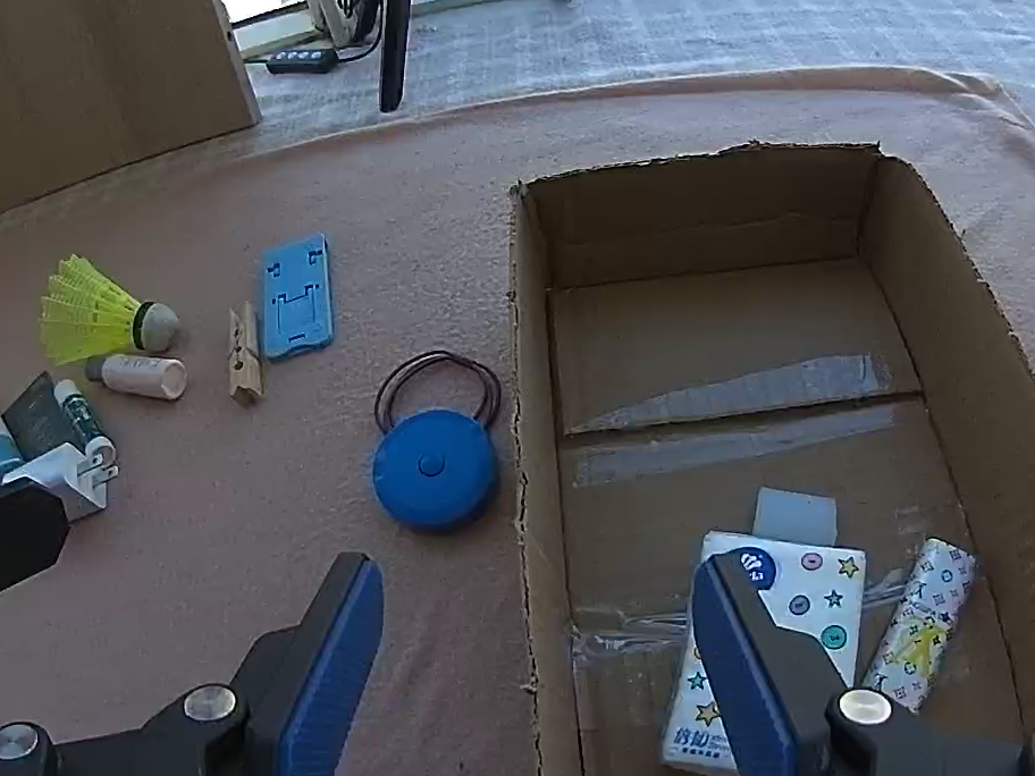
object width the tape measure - 45 millimeters
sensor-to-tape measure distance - 271 millimeters
